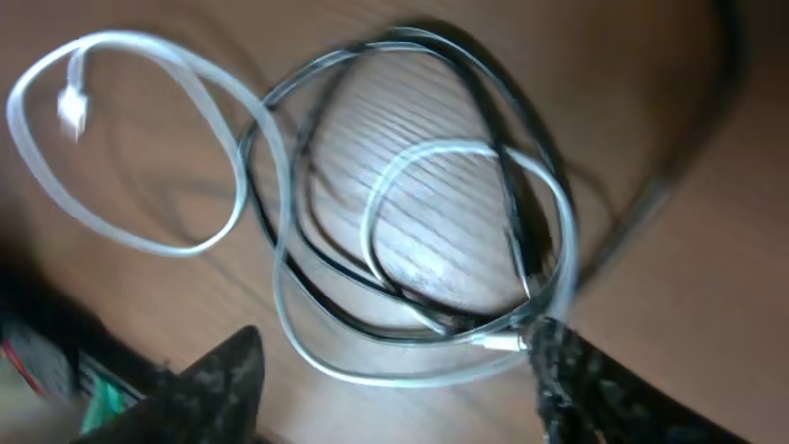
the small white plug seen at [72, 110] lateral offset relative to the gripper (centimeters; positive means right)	-19.0
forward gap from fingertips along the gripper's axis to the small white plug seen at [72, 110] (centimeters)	16.8
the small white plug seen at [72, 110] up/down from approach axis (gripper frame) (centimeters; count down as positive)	-3.3
